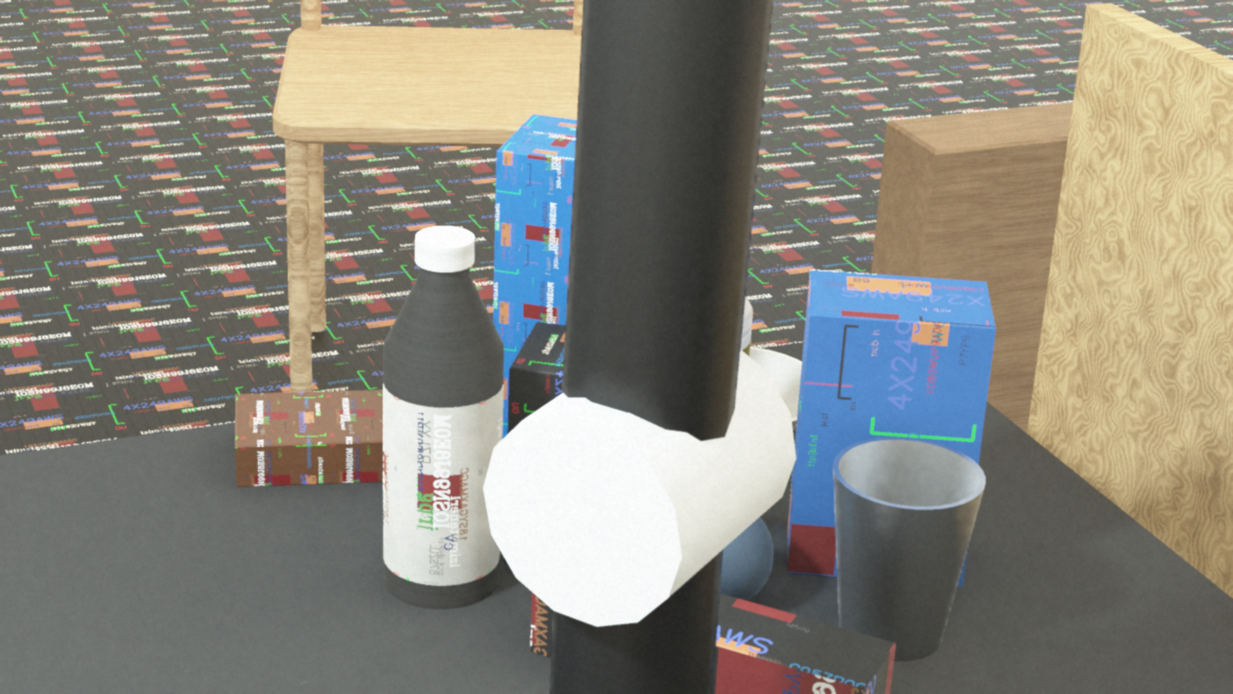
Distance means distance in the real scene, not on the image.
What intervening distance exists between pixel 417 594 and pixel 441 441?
94mm

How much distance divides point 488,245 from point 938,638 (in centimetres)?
243.6

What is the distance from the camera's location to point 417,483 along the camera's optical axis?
1.118m

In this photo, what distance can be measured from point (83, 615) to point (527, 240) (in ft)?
1.083

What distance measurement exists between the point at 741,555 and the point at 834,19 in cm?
379.1

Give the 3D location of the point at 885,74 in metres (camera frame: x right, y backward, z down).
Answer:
(0.558, -4.448, -0.565)

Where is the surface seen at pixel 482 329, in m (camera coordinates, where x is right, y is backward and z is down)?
(-0.069, -1.099, -0.009)

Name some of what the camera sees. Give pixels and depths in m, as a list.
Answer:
- box [882, 385]: 1.144 m
- bottle [440, 431]: 1.103 m

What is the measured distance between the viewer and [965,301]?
1.154 meters

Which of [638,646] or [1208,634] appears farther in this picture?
[1208,634]

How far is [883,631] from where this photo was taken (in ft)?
3.650

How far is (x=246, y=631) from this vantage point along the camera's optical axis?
1120 millimetres

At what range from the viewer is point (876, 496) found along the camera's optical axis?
114.6cm

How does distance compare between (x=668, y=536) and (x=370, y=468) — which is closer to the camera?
(x=668, y=536)

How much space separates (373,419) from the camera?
1285mm

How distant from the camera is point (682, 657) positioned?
900mm

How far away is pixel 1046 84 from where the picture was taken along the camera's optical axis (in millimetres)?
4436
